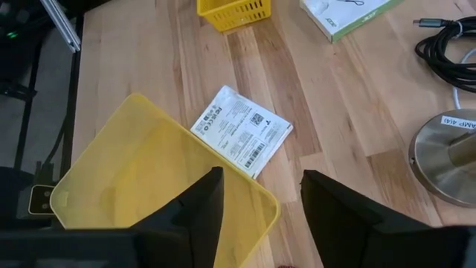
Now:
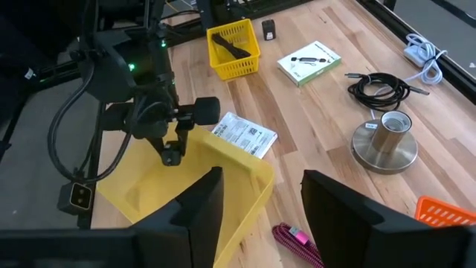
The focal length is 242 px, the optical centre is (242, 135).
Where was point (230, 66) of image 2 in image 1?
[227, 11]
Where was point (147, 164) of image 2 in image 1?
[122, 159]
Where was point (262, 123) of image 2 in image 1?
[272, 104]
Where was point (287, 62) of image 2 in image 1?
[316, 1]
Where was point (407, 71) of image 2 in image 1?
out of view
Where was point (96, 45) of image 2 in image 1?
moved
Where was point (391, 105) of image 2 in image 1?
out of view
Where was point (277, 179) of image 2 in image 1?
[287, 194]
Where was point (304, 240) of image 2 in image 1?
out of view
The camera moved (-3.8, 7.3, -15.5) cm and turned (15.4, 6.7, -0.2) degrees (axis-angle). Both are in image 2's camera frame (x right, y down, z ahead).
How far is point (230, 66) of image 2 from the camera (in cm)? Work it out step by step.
In image 1: (227, 11)
Lens distortion: small
Corrected for the turn = (227, 11) rotated by (-15.4, -6.7, 0.2) degrees = (201, 84)
Parallax in x = 201 - 230 = -29 px
Pixels from centre = 201 - 242 = -41 px
Depth = (focal length × move right - pixels from centre × move ahead) / parallax = (242 × (-3.8) - (-41) × (-15.5)) / (-29) = (-919.6 - 635.5) / (-29) = -1555.1 / (-29) = 53.6 cm
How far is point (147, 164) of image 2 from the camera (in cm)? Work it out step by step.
In image 1: (122, 159)
Lens distortion: small
Corrected for the turn = (122, 159) rotated by (-15.4, -6.7, 0.2) degrees = (74, 232)
Parallax in x = 74 - 147 = -73 px
Pixels from centre = 74 - 242 = -168 px
Depth = (focal length × move right - pixels from centre × move ahead) / parallax = (242 × (-3.8) - (-168) × (-15.5)) / (-73) = (-919.6 - 2604) / (-73) = -3523.6 / (-73) = 48.3 cm
